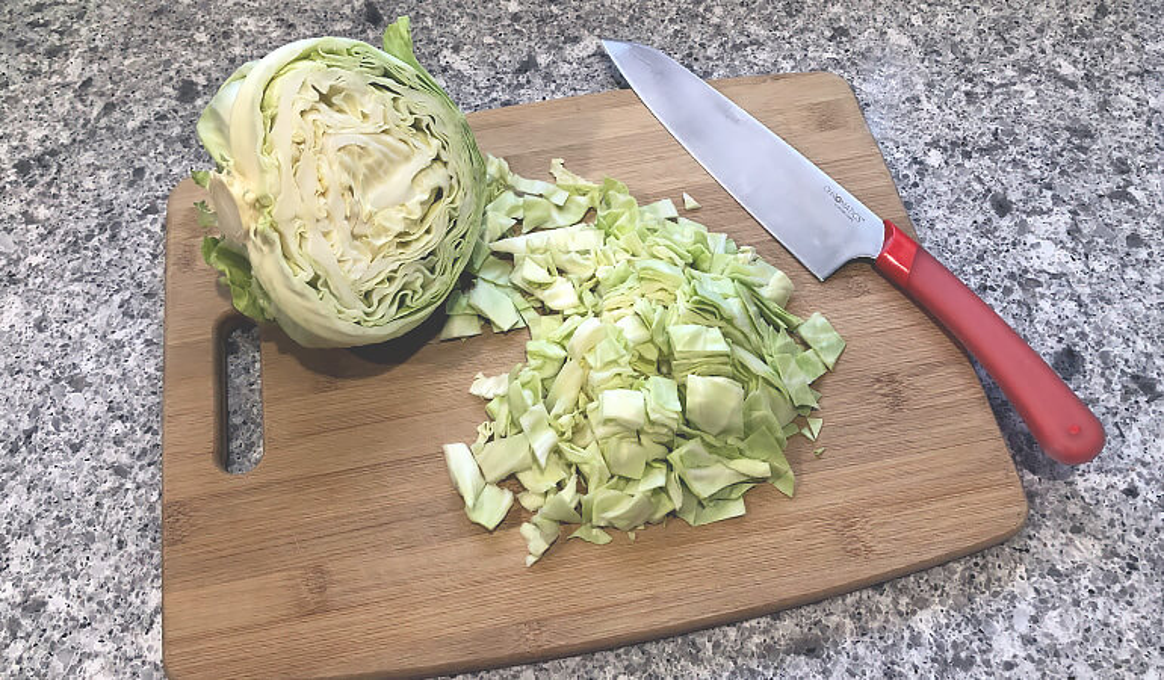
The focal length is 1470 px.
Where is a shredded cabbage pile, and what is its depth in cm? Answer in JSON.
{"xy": [626, 363], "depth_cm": 59.9}
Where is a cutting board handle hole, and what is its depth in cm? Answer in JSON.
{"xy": [239, 396], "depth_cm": 65.9}
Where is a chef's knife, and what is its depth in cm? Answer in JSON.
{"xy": [851, 236], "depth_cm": 65.1}
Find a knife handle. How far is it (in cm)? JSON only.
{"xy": [995, 349], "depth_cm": 61.5}
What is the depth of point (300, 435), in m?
0.619
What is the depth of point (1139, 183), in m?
0.712
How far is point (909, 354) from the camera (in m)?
0.633
